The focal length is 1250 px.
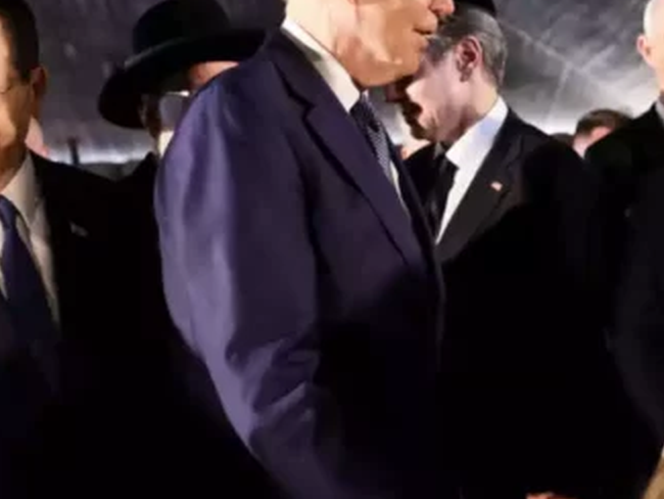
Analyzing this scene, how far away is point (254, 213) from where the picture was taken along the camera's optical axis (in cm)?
134

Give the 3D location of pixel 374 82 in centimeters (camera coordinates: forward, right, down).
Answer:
(150, 5, -20)

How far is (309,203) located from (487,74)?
0.92m

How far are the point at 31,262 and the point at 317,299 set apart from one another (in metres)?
0.49

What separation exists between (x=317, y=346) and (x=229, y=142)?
241 millimetres

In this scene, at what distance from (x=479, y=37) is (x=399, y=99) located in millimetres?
200

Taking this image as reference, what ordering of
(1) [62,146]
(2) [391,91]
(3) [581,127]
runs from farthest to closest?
(1) [62,146], (3) [581,127], (2) [391,91]

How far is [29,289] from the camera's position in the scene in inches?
65.6

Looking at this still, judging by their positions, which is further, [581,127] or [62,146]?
[62,146]

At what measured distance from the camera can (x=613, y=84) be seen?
641 centimetres

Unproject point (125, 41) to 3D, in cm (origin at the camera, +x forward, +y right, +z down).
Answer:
(675, -110, -111)

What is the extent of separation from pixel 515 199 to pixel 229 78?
0.85 m

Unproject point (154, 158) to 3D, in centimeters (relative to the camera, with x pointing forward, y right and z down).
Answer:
(227, -32, -16)

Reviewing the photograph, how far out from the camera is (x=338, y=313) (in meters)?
1.41

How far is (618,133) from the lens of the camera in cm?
264

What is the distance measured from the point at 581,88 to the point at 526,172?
14.8 feet

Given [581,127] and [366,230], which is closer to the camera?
[366,230]

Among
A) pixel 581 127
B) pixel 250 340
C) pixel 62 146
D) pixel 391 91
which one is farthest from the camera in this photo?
pixel 62 146

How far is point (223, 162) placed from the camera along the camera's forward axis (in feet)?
4.47

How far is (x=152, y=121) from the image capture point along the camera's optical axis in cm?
248

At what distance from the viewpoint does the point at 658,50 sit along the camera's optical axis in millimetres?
2742

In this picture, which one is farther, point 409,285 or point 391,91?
point 391,91

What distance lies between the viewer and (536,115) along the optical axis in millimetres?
6683
